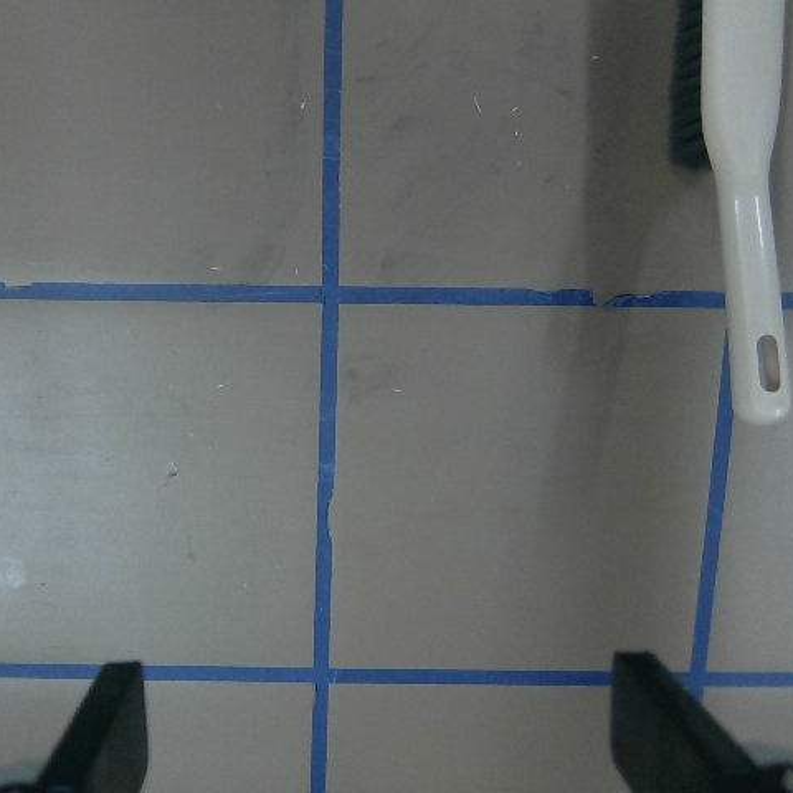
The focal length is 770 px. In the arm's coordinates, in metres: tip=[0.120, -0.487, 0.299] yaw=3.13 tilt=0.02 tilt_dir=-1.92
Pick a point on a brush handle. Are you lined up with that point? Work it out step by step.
Brush handle: at (744, 32)
Going straight down, the gripper lands at: (337, 449)
Gap right in the picture ~ 0.204 m
Gap up in the picture ~ 0.214 m
Picture right, in the arm's axes = (cos(yaw), sin(yaw)) = (cos(3.13), sin(3.13)) = (-1.000, 0.012)
Picture up, in the arm's axes = (-sin(yaw), cos(yaw)) = (-0.012, -1.000)
Move = gap right * picture right + gap up * picture up = 0.204 * (-1.000, 0.012) + 0.214 * (-0.012, -1.000) = (-0.207, -0.212) m
New position = tip + move = (0.120, -0.487) + (-0.207, -0.212) = (-0.087, -0.699) m
Length of the move = sqrt((-0.207)**2 + (-0.212)**2) = 0.296 m
Lined up (within 0.02 m)? 0.296 >= 0.02, so no
